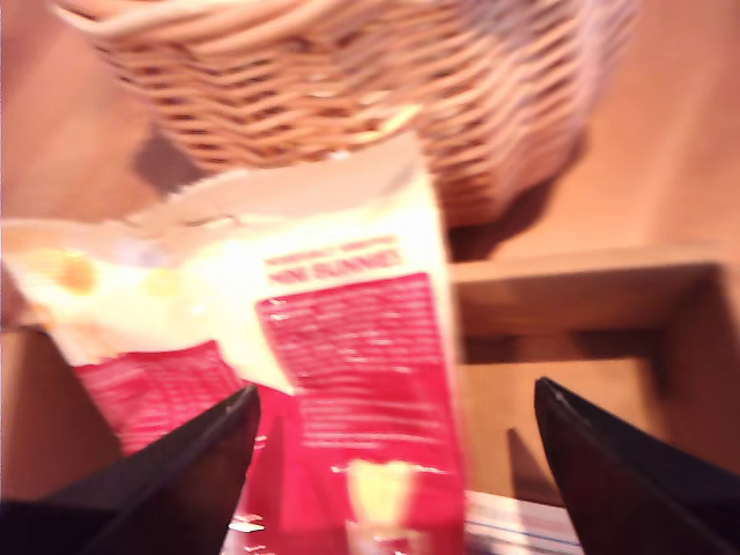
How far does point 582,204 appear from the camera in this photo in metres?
0.201

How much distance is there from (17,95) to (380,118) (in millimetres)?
278

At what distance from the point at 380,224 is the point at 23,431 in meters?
0.134

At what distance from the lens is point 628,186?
7.83 inches

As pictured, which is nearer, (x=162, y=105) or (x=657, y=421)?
(x=162, y=105)

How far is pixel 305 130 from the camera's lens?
0.416 ft

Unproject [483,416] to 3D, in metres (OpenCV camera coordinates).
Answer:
(0.037, 0.047, 0.184)

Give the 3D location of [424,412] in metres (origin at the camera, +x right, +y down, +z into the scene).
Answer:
(0.013, 0.035, 0.141)

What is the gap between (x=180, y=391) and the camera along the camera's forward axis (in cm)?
15.8

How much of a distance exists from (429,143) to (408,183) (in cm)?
1.7

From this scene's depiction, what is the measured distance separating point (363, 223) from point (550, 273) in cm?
4.8

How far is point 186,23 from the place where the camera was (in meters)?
0.106

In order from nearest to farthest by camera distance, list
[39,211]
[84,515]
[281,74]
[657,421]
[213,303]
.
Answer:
1. [84,515]
2. [281,74]
3. [213,303]
4. [657,421]
5. [39,211]

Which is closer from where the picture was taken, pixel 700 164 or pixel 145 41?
pixel 145 41

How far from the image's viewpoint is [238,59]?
0.362ft

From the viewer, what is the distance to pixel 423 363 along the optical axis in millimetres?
137

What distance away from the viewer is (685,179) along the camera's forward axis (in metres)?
0.195
